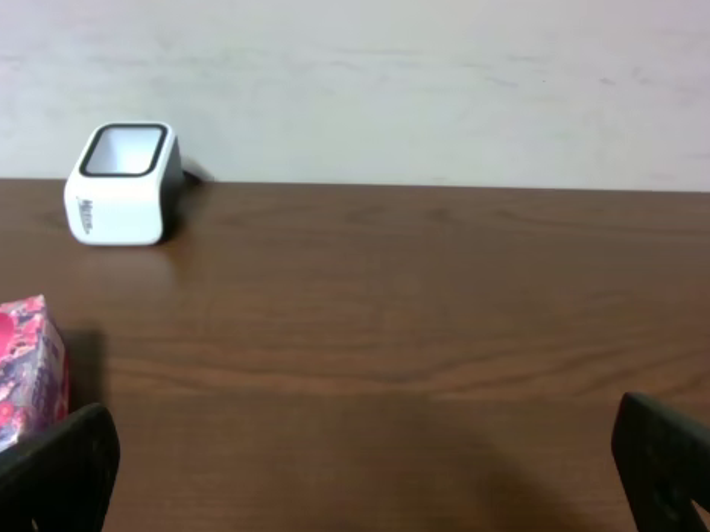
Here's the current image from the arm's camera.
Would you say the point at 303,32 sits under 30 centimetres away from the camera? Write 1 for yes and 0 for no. 0
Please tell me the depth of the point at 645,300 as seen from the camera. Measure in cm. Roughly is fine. ~41 centimetres
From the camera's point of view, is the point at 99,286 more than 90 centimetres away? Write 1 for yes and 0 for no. 0
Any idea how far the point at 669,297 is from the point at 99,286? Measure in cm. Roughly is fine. ~48 centimetres
